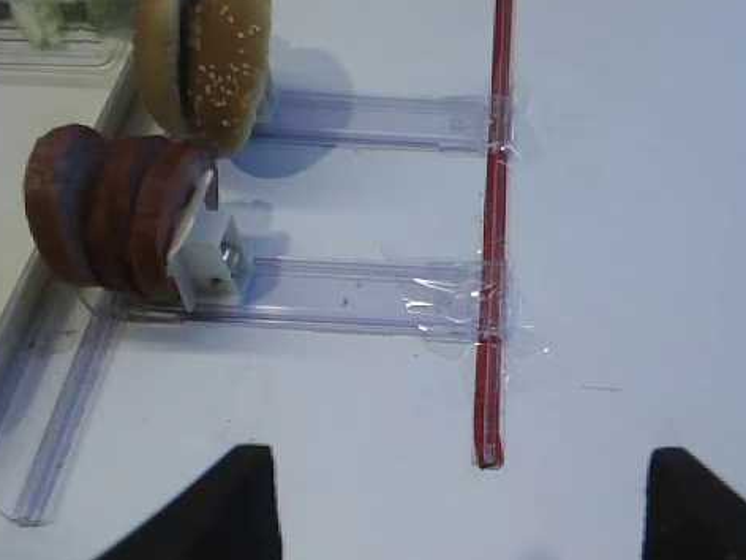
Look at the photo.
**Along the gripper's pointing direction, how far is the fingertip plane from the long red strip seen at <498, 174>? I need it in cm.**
about 28.6 cm

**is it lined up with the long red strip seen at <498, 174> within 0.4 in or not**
no

